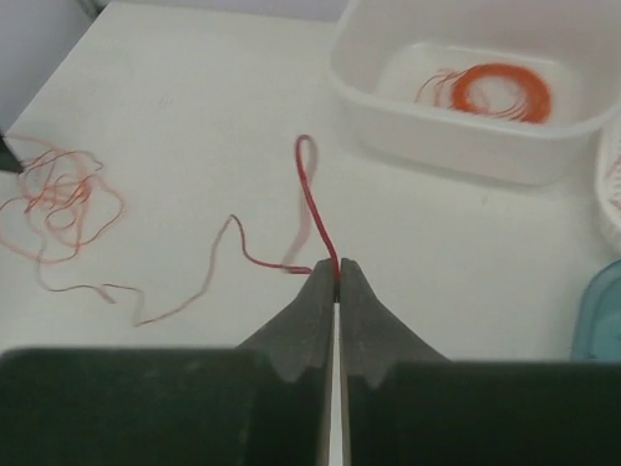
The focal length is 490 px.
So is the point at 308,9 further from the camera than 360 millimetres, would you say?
Yes.

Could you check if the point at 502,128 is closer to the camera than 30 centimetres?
No.

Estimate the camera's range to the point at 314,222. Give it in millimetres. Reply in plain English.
Seen from the camera, the point at 314,222 lies at a depth of 645 millimetres.

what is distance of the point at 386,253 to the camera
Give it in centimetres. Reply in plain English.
The depth of the point at 386,253 is 60.2 centimetres.

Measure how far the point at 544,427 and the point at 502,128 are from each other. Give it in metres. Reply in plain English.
Going straight from the point at 544,427 to the point at 502,128 covers 0.500 metres.

